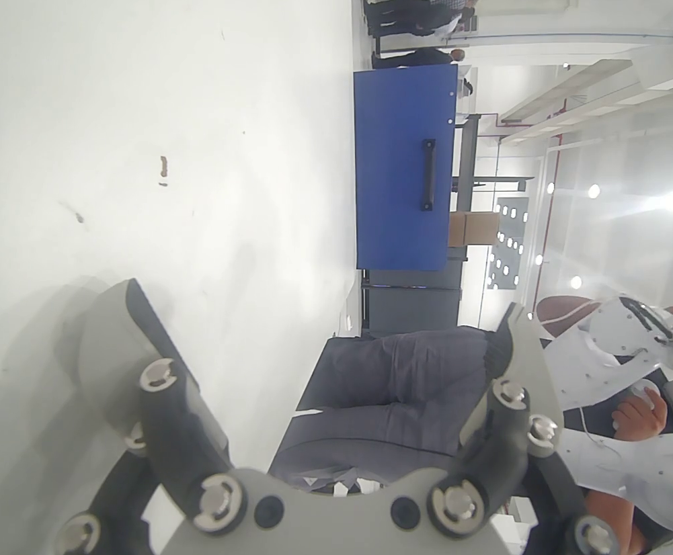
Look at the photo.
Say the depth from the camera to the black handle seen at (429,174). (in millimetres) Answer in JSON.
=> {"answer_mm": 638}
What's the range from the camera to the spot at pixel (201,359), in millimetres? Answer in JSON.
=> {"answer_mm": 154}
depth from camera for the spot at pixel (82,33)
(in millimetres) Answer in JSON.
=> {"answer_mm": 91}
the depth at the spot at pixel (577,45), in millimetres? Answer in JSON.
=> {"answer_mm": 4435}
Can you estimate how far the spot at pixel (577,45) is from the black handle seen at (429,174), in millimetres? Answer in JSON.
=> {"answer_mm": 5955}
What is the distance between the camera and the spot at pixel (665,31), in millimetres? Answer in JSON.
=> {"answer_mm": 4002}
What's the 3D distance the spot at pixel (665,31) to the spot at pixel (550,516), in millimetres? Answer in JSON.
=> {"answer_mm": 6973}
